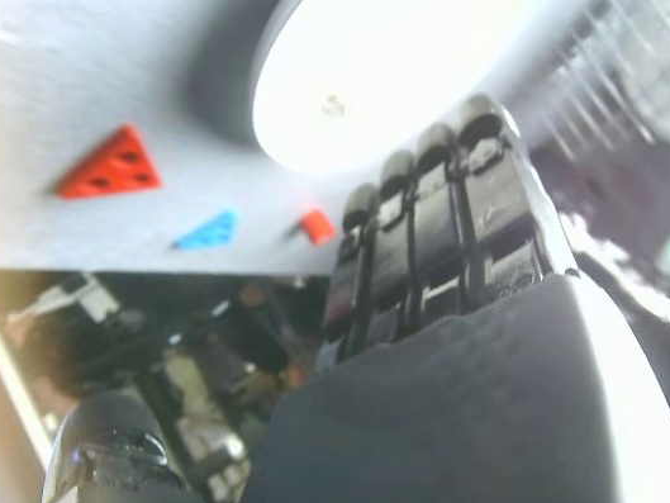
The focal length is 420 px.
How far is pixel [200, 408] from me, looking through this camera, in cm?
235.4 cm from the camera.
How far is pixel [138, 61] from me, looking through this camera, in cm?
18.9 cm from the camera.
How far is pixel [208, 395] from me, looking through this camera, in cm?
235.4 cm from the camera.
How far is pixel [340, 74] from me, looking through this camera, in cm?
27.6 cm from the camera.
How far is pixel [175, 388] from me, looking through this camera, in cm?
237.2 cm from the camera.
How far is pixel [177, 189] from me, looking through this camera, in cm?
29.3 cm from the camera.
